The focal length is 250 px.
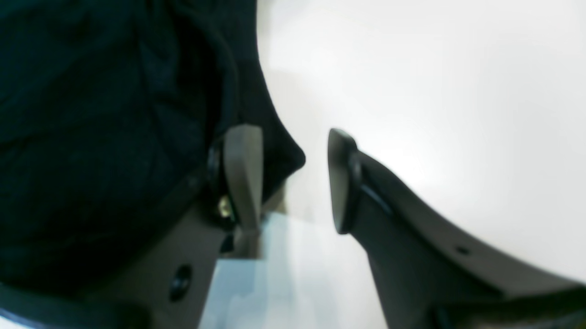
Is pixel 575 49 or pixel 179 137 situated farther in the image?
pixel 575 49

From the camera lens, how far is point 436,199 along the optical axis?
0.576ft

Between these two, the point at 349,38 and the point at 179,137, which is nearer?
the point at 179,137

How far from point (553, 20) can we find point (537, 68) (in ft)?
0.148

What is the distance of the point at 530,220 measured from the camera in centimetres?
17.5

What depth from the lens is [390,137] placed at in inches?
7.11

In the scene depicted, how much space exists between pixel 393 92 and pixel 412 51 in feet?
0.118

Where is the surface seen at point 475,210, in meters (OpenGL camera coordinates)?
(0.127, -0.032, -0.175)

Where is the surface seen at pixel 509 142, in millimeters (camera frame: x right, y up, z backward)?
(157, 16, -181)

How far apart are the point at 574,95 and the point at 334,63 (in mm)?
183

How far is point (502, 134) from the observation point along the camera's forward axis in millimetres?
182

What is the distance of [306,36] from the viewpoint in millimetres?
189

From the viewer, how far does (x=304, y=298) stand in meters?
0.168

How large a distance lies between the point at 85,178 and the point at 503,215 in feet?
0.867

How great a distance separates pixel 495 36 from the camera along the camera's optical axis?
0.190m

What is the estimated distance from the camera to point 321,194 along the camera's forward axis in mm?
176

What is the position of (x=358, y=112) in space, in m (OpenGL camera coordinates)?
(0.047, 0.038, -0.183)

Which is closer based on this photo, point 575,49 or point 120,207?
point 120,207

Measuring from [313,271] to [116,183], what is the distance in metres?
0.130

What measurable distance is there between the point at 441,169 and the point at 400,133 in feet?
0.126

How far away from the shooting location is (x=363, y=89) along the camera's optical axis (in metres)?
0.185
